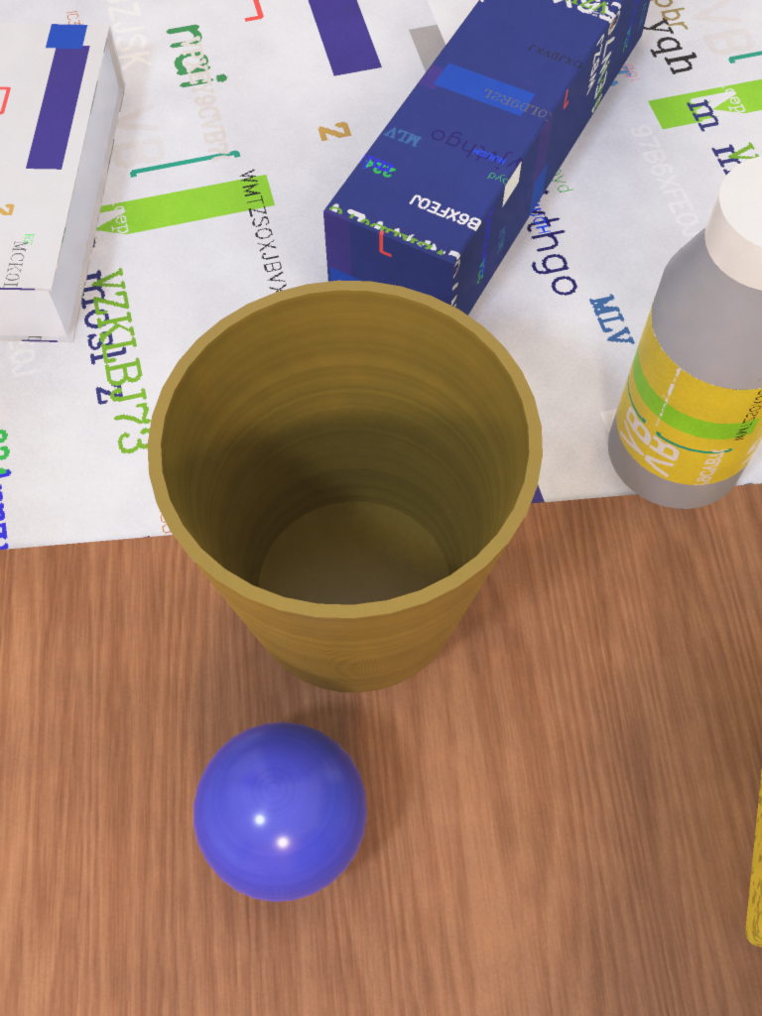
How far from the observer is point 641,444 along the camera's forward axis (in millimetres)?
320

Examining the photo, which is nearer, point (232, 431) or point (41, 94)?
point (232, 431)

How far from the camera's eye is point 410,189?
1.123 feet

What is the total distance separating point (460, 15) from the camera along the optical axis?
44.4 centimetres

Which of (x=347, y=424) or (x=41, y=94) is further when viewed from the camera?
(x=41, y=94)

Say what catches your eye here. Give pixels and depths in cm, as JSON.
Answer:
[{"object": "ball", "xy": [280, 812], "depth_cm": 25.3}]

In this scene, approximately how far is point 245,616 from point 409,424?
0.076m

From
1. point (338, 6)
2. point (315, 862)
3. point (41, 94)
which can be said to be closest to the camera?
point (315, 862)

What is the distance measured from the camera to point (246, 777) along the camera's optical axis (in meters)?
0.257

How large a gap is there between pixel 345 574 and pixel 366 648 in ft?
0.223

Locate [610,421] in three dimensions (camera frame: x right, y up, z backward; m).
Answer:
(0.074, 0.028, -0.353)

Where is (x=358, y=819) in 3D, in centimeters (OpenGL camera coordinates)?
(-0.5, -7.5, -26.5)

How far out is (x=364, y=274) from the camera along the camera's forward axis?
0.355 meters

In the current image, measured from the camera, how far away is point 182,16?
0.445m

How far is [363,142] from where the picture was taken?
411mm

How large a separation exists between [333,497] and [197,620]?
0.177ft

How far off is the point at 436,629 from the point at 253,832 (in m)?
0.063

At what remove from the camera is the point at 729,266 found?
0.839ft
